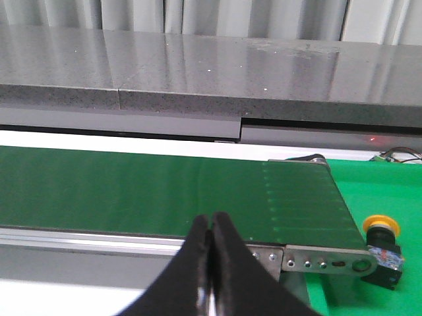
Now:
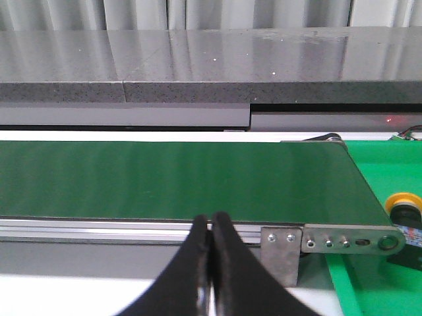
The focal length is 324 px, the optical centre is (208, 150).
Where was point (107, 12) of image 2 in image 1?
[104, 12]
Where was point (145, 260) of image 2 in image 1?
[133, 270]
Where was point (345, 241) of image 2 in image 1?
[323, 262]
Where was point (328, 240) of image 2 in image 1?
[307, 261]
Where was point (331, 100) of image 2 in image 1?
[318, 118]
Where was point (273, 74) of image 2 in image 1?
[265, 89]
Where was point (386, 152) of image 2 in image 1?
[367, 172]
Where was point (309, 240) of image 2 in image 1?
[289, 260]
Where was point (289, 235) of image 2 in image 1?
[271, 254]
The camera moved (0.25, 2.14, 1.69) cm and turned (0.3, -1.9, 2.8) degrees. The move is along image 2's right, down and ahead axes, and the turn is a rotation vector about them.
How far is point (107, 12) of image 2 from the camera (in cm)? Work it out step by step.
Same point in image 1: (104, 12)
Lens distortion: small
Corrected for the turn = (104, 12) rotated by (-0.3, 1.9, -2.8) degrees = (109, 20)
Parallax in y = 20 − 12 = 8 px, too small to triangulate
Depth ≈ 109.2 cm
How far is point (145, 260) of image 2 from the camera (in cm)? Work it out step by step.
Same point in image 1: (133, 270)
Lens distortion: small
Corrected for the turn = (133, 270) rotated by (-0.3, 1.9, -2.8) degrees = (150, 274)
Parallax in y = 274 − 260 = 14 px
Pixels from centre = 274 − 150 = 124 px
Depth = (focal length × move down − pixels from centre × move ahead) ÷ parallax = (324 × 2.14 − 124 × 1.69) ÷ 14 = (693.36 − 209.56) ÷ 14 = 483.8 ÷ 14 = 34.6 cm
